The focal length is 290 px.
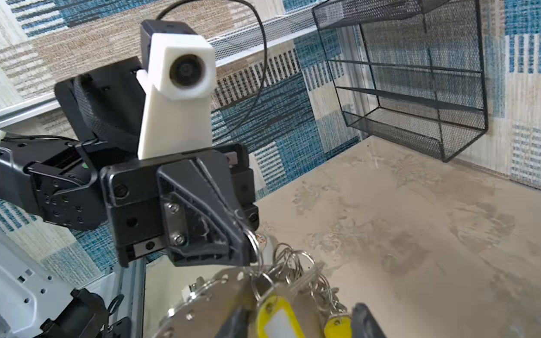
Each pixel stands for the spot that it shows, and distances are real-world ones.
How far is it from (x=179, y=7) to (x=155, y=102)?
58.6cm

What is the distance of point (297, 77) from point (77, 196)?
64.7 centimetres

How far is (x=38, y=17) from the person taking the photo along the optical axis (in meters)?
0.606

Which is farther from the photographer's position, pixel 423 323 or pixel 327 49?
pixel 327 49

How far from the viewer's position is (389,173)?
2.214 ft

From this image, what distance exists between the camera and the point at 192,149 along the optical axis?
8.86 inches

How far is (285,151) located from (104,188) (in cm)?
69.7

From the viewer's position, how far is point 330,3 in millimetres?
596

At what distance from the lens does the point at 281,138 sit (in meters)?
0.849

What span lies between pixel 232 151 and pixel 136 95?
9.1 centimetres

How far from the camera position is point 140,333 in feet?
1.865

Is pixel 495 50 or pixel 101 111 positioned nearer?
pixel 101 111

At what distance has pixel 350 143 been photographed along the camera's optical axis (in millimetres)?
939

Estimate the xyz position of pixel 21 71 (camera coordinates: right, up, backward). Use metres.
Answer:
(-0.485, 0.182, -0.622)

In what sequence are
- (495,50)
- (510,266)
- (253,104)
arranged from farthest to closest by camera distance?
(253,104)
(495,50)
(510,266)

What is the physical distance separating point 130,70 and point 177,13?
0.511 meters

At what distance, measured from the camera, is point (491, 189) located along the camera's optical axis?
20.12 inches

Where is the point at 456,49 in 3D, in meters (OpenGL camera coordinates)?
(0.372, 0.223, -0.535)

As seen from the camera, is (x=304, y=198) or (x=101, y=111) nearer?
(x=101, y=111)

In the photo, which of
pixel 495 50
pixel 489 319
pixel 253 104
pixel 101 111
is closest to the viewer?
pixel 101 111

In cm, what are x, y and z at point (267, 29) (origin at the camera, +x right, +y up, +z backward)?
(-0.4, 32.5, -71.3)

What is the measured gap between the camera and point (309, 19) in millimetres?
734

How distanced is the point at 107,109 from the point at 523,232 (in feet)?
1.865
